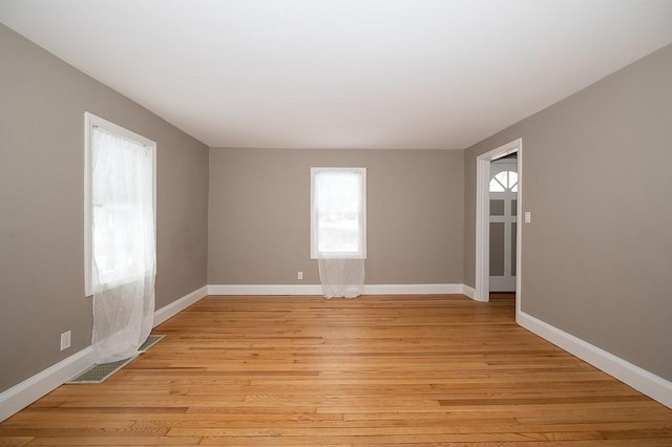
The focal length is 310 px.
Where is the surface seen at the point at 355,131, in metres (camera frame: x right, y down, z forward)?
(0.28, -1.30, 4.44)

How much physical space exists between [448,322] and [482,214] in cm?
198

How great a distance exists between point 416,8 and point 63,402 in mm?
3554

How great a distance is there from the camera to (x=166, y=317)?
13.5 ft

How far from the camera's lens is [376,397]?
91.7 inches

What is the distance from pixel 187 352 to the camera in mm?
3133

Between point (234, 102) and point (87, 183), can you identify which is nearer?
point (87, 183)

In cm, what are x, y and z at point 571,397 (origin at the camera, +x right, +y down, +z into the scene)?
(177, 130, 235)

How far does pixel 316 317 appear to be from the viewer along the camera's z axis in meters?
4.28

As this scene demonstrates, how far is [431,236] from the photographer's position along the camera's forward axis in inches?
221

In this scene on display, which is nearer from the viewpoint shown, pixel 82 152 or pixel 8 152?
pixel 8 152

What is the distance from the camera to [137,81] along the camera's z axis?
287 centimetres

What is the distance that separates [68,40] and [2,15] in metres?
0.32

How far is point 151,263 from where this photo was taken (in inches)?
137

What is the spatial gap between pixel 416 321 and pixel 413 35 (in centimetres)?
327

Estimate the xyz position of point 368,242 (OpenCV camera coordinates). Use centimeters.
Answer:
(57, 34, 555)

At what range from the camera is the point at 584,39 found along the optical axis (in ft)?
7.09

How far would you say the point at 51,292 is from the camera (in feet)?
7.85

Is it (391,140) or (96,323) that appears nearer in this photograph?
(96,323)

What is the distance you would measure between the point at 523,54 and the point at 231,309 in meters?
4.53

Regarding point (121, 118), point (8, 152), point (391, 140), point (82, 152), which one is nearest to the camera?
point (8, 152)

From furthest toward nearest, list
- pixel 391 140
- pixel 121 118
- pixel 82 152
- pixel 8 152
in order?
pixel 391 140, pixel 121 118, pixel 82 152, pixel 8 152

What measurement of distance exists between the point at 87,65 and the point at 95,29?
0.66m
